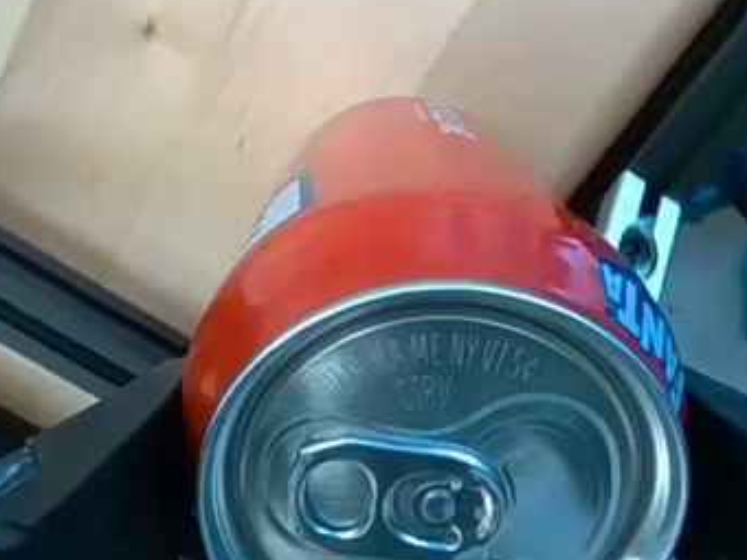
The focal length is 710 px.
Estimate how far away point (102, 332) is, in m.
0.195
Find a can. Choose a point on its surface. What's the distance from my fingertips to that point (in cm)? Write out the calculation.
Where the fingertips would meet: at (395, 393), depth ≈ 11.0 cm
Can: at (433, 385), depth ≈ 7.4 cm
Ahead = object depth - fingertip depth = 7.4 - 11.0 = -3.6 cm
Right of the fingertips ≈ 0.1 cm
Down from the fingertips ≈ -0.7 cm
Straight-line distance = √(ahead² + right² + down²) = √((-3.6)² + 0.1² + (-0.7)²) = 3.7 cm
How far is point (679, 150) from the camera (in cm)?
18.4
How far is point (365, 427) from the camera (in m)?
0.076
